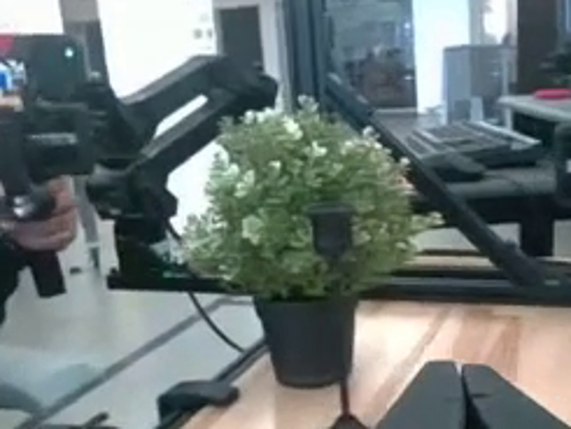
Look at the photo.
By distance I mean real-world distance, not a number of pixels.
Give an estimate of the distance between pixel (497, 159) and pixel (381, 238).
Approximately 64.8 centimeters.
Compare the depth of pixel (171, 306) and pixel (497, 159). Which is farther?
Pixel (497, 159).
closer one? pixel (369, 206) / pixel (495, 262)
Pixel (369, 206).
How do pixel (381, 238) and pixel (399, 85) compare, which is closer to the camera?
Pixel (381, 238).
